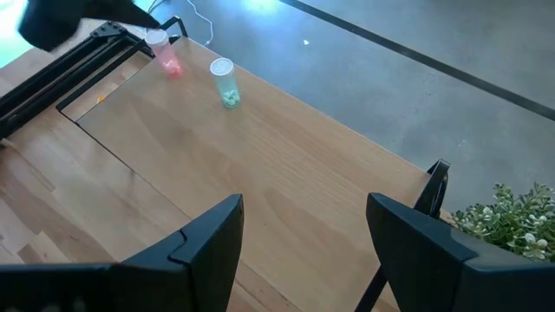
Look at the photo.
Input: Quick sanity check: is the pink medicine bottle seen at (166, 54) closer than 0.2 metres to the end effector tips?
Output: no
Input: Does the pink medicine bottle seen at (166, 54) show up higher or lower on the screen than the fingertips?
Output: higher
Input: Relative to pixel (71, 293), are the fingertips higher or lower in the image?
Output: higher
